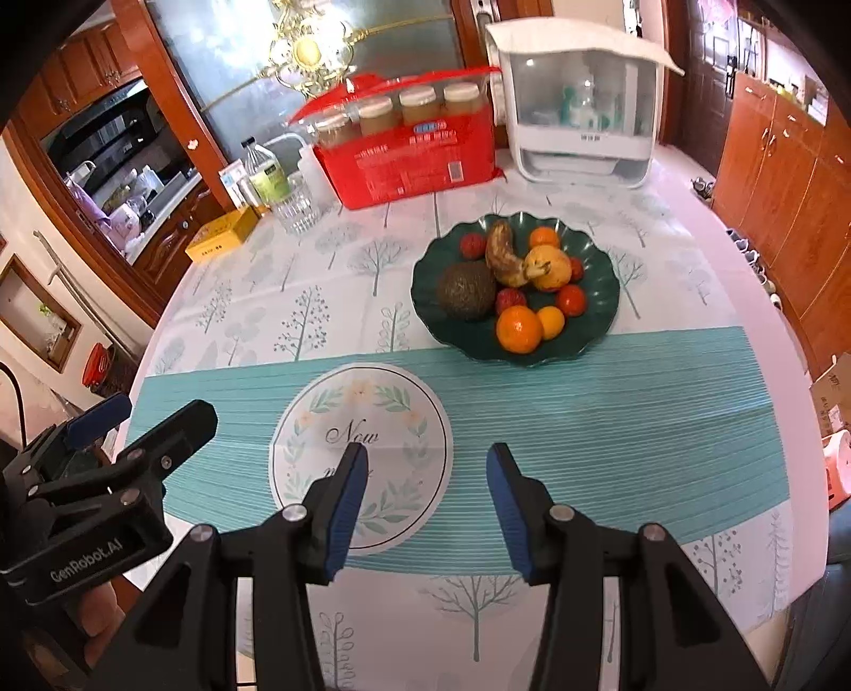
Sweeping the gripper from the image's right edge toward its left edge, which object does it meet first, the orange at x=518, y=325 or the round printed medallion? the orange
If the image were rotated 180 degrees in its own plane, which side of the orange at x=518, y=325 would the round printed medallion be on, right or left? right
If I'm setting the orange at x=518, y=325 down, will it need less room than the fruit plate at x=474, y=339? yes
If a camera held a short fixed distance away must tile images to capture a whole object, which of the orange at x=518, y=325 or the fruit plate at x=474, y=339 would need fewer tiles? the orange
